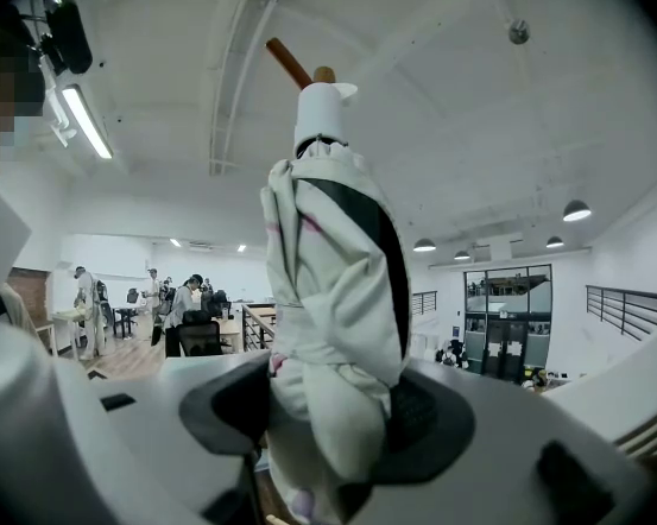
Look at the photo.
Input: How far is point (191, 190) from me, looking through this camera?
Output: 284.5 centimeters.
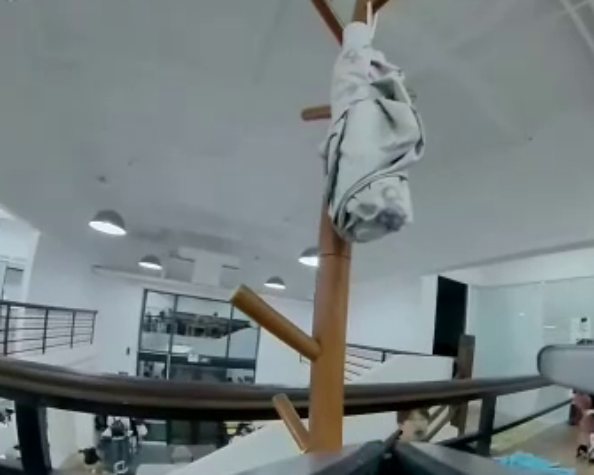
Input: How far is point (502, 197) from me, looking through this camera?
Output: 274.0 centimeters.
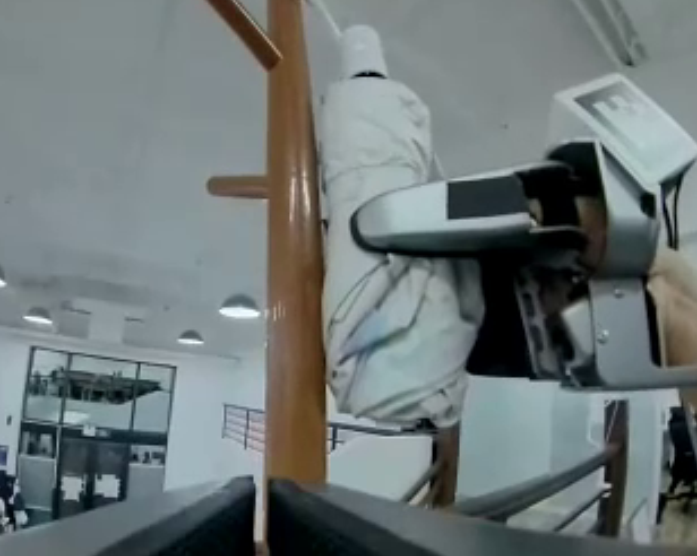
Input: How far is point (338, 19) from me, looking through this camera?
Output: 216.9 centimeters.
